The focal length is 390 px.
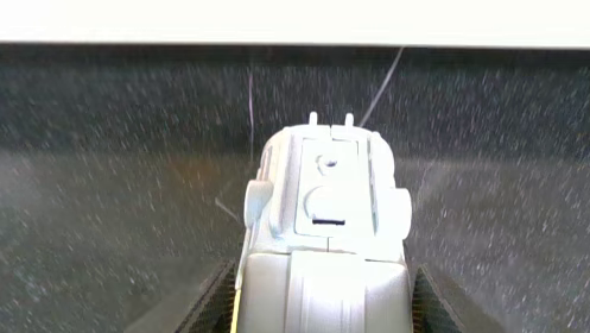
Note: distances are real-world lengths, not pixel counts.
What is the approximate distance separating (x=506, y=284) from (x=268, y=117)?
188 millimetres

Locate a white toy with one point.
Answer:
(325,203)

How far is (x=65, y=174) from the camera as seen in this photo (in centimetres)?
26.8

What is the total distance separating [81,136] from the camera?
0.280m

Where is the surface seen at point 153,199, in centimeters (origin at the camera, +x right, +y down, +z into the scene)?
(-9.4, 2.2, 25.7)

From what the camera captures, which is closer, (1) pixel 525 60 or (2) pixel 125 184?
(2) pixel 125 184

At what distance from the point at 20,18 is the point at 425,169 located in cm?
25.0

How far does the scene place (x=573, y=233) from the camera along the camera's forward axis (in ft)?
0.775

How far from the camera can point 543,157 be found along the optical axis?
25.8cm

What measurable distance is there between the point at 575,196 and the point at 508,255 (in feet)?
0.210

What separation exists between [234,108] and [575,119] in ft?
0.805

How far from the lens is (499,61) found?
29.1 cm

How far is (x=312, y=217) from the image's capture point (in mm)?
92

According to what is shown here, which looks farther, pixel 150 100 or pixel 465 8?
pixel 150 100

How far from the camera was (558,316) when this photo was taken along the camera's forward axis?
0.713 feet

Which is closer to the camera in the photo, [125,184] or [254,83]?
[125,184]

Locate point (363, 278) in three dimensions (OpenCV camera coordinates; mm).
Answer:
(15, 24, 83)

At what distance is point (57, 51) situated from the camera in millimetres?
311
